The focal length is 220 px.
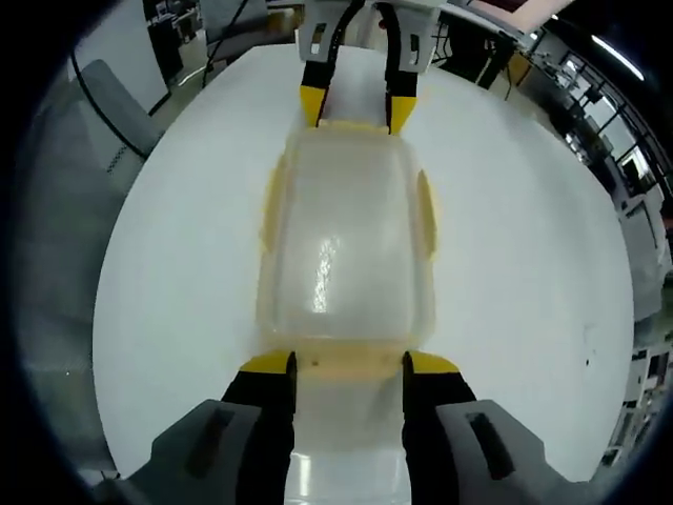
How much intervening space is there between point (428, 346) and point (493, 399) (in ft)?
0.282

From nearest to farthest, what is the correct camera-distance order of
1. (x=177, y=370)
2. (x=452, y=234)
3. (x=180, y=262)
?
1. (x=177, y=370)
2. (x=180, y=262)
3. (x=452, y=234)

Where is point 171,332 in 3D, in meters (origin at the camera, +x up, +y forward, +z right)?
(-0.054, 0.114, -0.122)

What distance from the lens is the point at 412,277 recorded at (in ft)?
0.476

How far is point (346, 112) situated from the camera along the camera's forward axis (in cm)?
19.4

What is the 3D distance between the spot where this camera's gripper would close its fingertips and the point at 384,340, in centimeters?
1.3

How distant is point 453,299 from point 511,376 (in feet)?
0.317

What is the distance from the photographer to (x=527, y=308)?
14.9 cm

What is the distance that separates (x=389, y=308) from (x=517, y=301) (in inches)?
4.92

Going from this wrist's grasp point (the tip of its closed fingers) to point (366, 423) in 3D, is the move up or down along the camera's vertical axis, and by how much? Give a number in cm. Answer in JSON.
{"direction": "down", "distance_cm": 5.2}

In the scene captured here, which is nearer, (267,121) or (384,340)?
(384,340)

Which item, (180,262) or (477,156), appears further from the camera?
(477,156)

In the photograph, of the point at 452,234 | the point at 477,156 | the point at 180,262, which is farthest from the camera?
the point at 477,156

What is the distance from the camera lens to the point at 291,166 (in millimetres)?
163

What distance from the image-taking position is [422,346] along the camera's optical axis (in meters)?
0.131

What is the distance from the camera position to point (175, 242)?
13.4cm

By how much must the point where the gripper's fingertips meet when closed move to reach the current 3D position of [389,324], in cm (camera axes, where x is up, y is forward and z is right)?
(1.2, 0.5, 1.6)

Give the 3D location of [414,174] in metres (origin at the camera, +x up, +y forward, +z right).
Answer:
(0.069, 0.175, 0.059)

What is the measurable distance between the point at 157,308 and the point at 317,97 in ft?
0.669

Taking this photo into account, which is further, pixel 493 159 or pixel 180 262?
pixel 493 159

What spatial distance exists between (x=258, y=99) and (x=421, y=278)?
0.248 metres

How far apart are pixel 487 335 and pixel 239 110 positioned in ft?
1.038

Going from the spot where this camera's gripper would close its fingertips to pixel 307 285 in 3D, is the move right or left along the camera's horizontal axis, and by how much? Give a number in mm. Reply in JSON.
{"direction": "left", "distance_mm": 35}

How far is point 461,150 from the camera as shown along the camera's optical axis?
19.7 cm

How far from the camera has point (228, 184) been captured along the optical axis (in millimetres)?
154

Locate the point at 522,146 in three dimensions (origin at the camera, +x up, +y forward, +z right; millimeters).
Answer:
(170, 233, 275)

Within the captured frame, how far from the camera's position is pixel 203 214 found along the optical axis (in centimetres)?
14.4
